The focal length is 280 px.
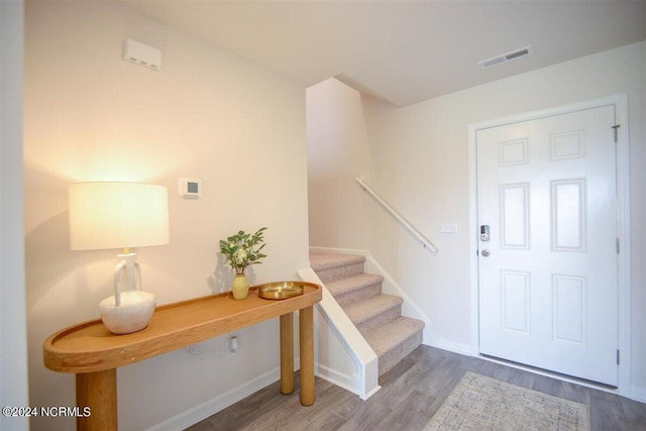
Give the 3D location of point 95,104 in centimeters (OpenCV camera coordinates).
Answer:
(-118, -58, 148)

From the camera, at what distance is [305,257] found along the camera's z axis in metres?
2.57

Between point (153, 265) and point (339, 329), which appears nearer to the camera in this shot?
point (153, 265)

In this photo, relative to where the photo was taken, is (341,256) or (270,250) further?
(341,256)

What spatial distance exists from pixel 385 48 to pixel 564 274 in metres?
2.23

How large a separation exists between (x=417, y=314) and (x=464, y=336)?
477mm

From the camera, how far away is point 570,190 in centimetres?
222

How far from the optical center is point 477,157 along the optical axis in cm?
265

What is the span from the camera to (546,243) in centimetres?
233

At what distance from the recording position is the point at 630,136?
6.60 ft

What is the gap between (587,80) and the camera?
216cm

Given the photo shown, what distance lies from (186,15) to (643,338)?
144 inches

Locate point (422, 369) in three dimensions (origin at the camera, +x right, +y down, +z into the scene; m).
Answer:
(0.85, 1.31, 2.42)

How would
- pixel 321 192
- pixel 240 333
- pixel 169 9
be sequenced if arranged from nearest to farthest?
pixel 169 9
pixel 240 333
pixel 321 192

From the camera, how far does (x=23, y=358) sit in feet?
2.86

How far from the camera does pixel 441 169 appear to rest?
288cm

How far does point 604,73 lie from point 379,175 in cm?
199

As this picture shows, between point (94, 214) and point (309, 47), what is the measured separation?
167cm

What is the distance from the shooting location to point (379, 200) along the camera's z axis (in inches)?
130

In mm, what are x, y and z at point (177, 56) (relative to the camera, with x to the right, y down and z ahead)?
(-914, -999, 1781)

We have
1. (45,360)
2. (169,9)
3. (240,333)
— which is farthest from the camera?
(240,333)

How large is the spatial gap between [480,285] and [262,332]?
78.7 inches

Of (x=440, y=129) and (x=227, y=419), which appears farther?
(x=440, y=129)
